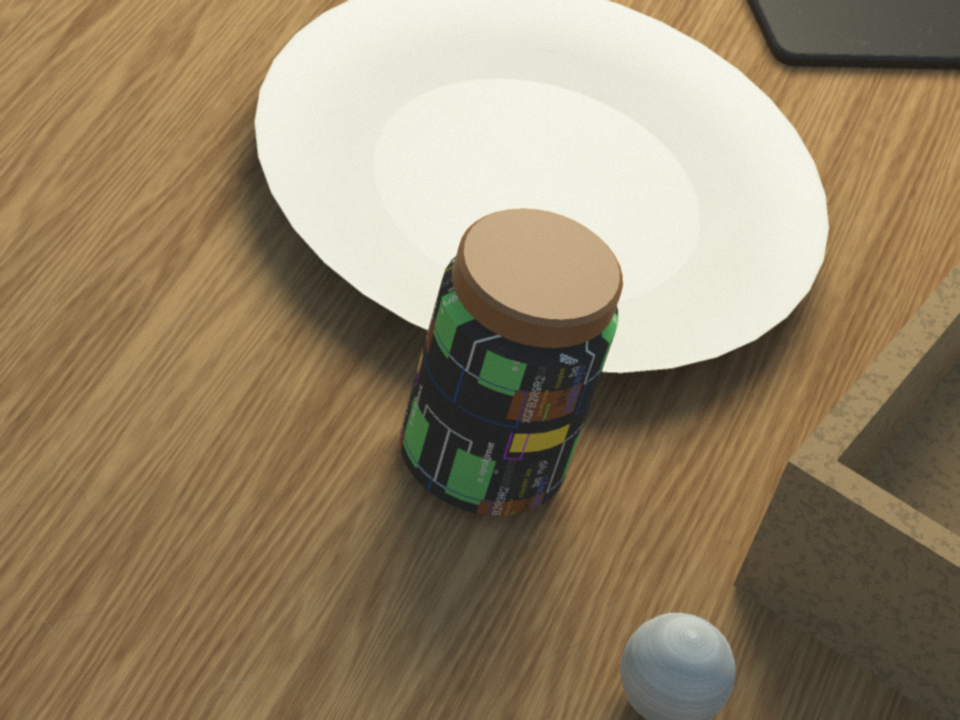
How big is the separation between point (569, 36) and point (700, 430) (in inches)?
9.71

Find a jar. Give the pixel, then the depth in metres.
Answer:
(511, 361), 0.888 metres

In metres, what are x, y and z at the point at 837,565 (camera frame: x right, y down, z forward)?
(0.137, 0.079, 0.919)

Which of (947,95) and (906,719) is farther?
(947,95)

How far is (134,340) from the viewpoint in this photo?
98.2 centimetres

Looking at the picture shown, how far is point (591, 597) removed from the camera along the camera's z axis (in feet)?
3.074

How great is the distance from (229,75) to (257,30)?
3.9cm

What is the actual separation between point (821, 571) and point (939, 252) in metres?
0.259

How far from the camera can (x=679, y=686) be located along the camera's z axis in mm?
871

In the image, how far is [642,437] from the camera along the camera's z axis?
100.4cm

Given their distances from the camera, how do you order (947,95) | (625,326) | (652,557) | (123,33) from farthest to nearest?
(947,95)
(123,33)
(625,326)
(652,557)

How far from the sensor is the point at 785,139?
1135 mm

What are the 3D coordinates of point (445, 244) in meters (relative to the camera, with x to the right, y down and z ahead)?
(-0.015, -0.051, 1.057)

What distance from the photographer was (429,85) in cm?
113.1

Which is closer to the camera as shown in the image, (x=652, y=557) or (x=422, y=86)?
(x=652, y=557)

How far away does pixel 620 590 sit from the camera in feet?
3.093

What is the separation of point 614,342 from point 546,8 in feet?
0.738

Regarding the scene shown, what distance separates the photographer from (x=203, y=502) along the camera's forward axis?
0.930 metres
